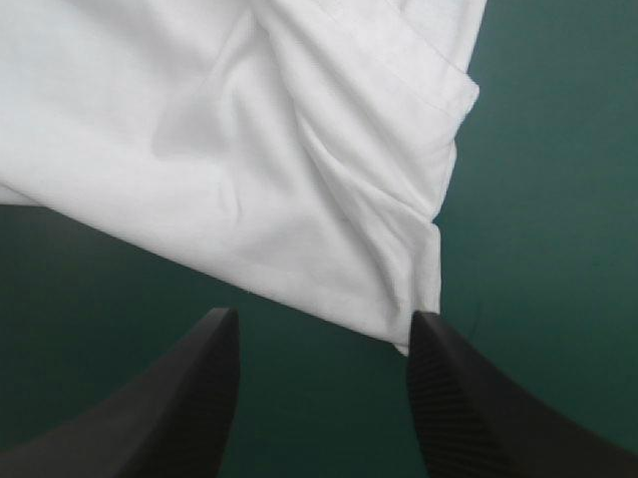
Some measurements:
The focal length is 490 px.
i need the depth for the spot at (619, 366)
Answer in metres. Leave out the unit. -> 0.239
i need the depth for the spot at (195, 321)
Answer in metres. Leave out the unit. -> 0.263
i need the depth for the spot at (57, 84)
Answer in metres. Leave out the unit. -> 0.247
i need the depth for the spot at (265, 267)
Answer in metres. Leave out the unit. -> 0.249
